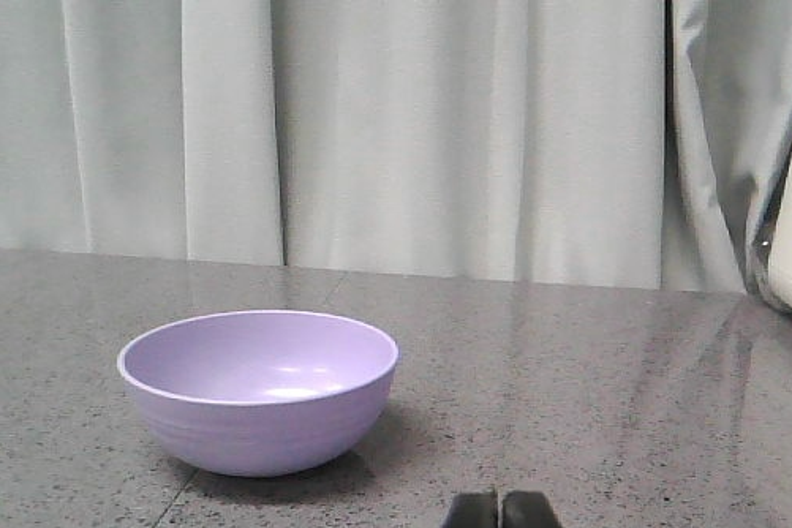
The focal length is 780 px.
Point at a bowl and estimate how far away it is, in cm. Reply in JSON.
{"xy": [290, 367], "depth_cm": 45.4}
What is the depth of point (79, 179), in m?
0.775
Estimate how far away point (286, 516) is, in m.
0.363
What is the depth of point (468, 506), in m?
0.109
